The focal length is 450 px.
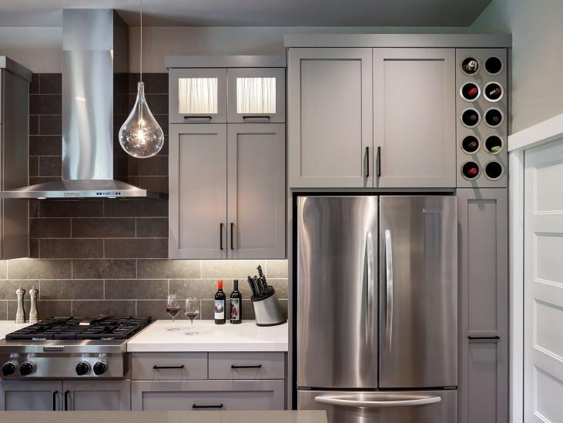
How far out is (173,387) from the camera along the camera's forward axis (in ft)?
7.99

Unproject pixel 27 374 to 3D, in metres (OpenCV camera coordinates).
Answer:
(-1.35, 0.87, 2.37)

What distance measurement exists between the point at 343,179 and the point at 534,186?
96cm

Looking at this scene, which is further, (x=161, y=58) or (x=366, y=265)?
(x=161, y=58)

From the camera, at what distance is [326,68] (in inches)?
96.2

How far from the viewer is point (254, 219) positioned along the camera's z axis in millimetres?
2749

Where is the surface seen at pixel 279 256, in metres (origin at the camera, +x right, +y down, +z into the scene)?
(-0.01, 0.28, 2.73)

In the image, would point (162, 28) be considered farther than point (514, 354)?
Yes

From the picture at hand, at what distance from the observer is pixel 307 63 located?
2.45m

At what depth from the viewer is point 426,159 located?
2.43 metres

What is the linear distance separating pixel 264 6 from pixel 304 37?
499 millimetres

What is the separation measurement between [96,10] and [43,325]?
197 centimetres

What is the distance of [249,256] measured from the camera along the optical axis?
9.02 feet

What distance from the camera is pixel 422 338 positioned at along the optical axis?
7.71ft

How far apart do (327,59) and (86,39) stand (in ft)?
4.98

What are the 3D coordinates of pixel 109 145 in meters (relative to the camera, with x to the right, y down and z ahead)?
(-1.05, -0.41, 2.74)

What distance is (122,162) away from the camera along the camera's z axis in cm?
290

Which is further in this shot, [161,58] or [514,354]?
[161,58]

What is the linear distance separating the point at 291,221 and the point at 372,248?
46 cm

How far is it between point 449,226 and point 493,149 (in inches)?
19.4

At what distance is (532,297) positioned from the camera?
7.54ft
